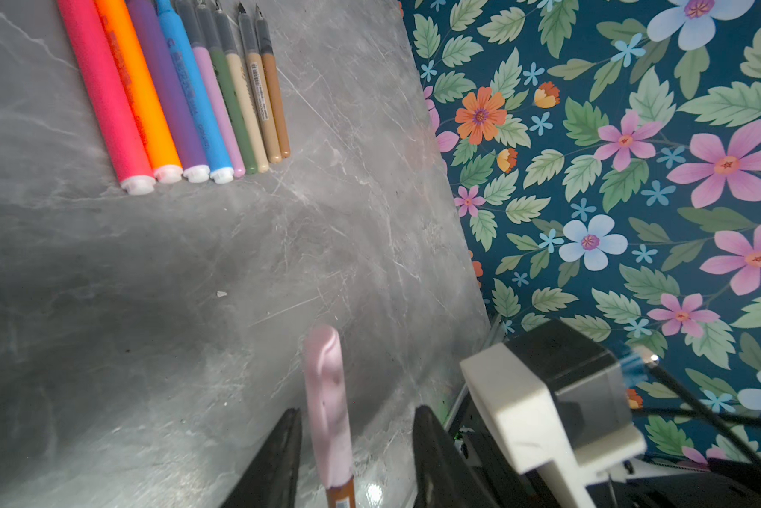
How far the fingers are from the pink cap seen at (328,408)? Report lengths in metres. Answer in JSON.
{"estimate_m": 0.015}

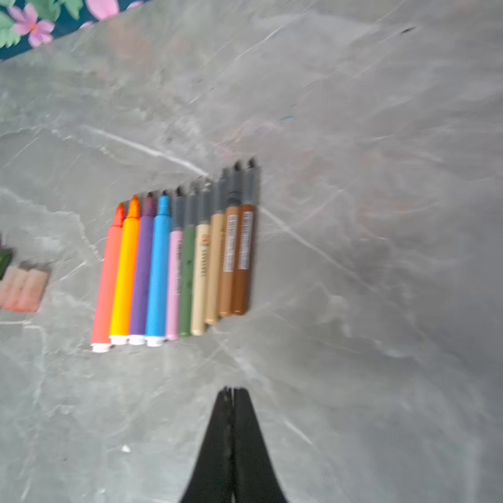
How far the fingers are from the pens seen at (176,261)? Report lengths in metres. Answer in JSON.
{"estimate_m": 0.143}

